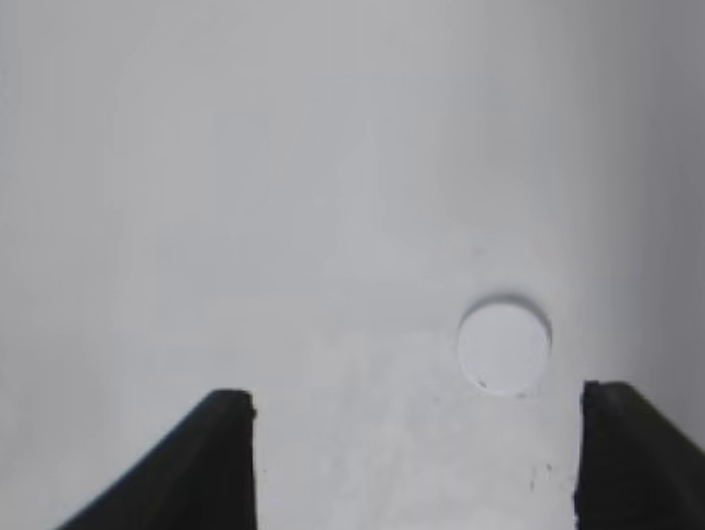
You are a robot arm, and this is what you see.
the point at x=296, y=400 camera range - 36.8 cm
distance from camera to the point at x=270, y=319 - 36.9 cm
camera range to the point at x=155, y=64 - 37.5 cm
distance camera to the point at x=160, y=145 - 37.7 cm
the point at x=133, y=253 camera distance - 38.3 cm
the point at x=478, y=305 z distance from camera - 34.6 cm
